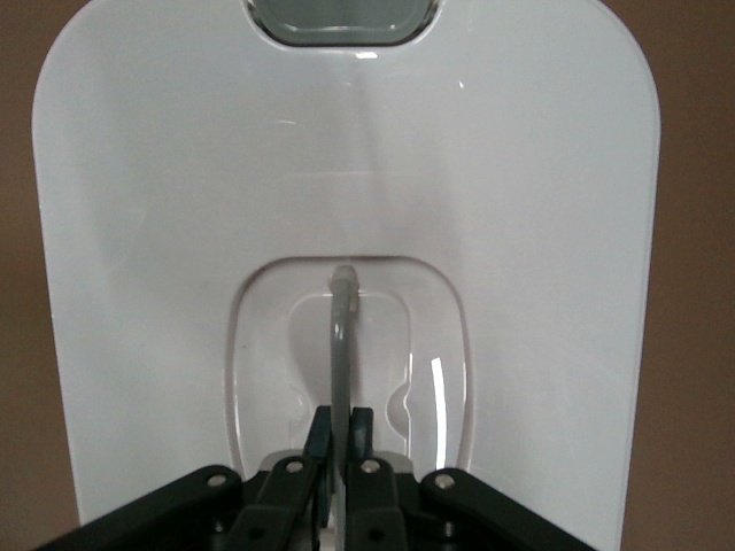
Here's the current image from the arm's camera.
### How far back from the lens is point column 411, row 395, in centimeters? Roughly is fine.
From the lens, point column 411, row 395 is about 17 centimeters away.

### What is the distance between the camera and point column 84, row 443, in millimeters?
The estimated depth of point column 84, row 443 from the camera is 182 millimeters.

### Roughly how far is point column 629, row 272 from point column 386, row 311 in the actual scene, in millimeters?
As the crow flies, point column 629, row 272 to point column 386, row 311 is 91 millimeters.

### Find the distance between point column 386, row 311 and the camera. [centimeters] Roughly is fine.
From the viewpoint of this photo, point column 386, row 311 is 17 centimeters away.

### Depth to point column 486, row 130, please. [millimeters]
The estimated depth of point column 486, row 130 from the camera is 154 millimeters.

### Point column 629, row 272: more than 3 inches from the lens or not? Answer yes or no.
yes

